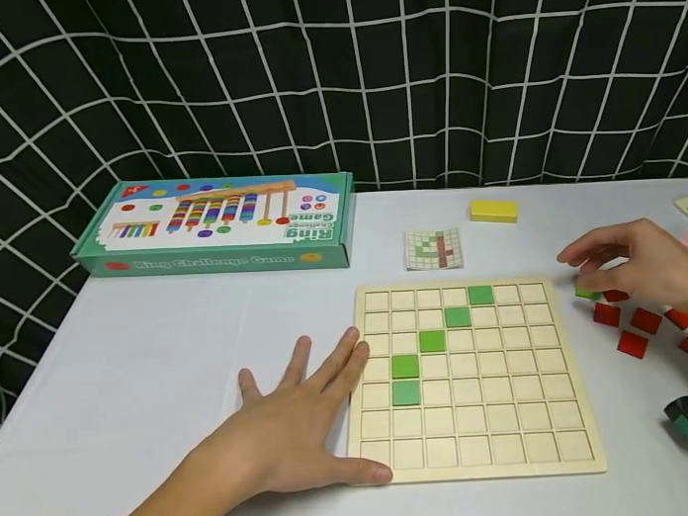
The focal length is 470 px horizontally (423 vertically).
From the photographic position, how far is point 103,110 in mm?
612

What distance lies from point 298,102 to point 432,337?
1.112 feet

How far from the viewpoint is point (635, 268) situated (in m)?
0.39

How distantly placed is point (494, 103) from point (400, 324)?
307 millimetres

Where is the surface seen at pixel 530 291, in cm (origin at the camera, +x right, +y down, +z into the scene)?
(20.8, 4.2, 50.4)

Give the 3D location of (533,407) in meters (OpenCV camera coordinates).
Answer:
(0.175, 0.154, 0.424)

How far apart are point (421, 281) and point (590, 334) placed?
191 millimetres

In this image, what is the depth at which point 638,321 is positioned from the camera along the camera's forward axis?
0.46m

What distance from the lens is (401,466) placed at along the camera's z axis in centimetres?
41.6

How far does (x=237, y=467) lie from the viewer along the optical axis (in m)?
0.34

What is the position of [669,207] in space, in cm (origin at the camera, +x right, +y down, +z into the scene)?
(41.7, -7.0, 54.8)

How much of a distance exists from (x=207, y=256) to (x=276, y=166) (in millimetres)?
165

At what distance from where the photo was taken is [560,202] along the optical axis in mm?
578

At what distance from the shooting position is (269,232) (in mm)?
567

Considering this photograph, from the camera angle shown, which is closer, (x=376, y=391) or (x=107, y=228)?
(x=376, y=391)

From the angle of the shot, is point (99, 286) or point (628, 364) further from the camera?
point (99, 286)

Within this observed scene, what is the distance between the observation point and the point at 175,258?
0.59m

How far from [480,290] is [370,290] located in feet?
0.41

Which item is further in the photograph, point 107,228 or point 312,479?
point 107,228

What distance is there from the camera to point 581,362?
44.4 centimetres

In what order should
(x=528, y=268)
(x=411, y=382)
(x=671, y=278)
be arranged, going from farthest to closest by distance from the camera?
(x=528, y=268) → (x=411, y=382) → (x=671, y=278)

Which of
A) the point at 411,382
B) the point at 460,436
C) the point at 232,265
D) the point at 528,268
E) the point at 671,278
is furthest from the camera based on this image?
the point at 232,265

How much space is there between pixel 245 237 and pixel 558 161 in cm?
42.1
